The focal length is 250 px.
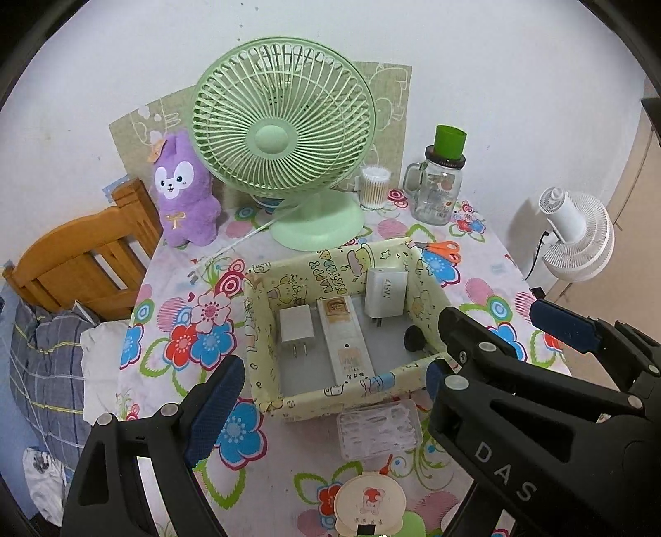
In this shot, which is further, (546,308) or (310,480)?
(310,480)

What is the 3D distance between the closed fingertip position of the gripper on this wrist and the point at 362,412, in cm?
15.6

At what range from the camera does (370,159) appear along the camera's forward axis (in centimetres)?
47.7

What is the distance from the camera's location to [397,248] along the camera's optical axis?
0.968ft

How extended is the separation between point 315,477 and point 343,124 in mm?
368

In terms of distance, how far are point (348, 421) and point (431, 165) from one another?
39.9 cm

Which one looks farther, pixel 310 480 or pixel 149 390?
pixel 149 390

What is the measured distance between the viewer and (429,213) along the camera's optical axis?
430 millimetres

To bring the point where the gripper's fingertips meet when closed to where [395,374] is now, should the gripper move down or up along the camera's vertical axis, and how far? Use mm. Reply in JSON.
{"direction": "down", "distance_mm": 34}

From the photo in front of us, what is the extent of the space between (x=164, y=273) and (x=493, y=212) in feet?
2.805

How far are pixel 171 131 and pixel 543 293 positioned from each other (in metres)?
1.744

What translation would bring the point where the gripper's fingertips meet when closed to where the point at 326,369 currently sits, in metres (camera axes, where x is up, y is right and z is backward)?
(-0.060, -0.008, -0.156)

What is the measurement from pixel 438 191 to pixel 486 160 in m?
0.271

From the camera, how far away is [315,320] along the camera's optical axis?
325 millimetres

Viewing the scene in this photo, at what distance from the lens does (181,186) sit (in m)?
0.357

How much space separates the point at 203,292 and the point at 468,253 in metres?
0.456

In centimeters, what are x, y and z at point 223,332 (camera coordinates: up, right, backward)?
(-6.1, -15.4, -32.9)

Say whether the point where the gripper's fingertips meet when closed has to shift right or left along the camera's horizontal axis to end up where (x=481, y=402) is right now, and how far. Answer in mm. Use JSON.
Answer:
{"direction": "right", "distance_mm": 39}

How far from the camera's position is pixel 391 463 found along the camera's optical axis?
0.735ft

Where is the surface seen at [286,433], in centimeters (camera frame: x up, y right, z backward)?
(-16.2, -5.3, -25.0)

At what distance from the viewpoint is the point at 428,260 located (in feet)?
1.303

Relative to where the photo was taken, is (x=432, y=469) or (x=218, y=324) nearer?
(x=432, y=469)

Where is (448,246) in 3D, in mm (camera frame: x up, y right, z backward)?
(75, 205, -417)

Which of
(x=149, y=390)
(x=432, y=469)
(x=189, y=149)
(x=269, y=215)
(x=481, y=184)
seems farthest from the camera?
(x=481, y=184)

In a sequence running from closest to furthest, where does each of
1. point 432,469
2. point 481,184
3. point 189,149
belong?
1. point 432,469
2. point 189,149
3. point 481,184

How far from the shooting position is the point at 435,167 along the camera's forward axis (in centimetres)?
36.4

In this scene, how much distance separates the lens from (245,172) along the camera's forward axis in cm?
26.3
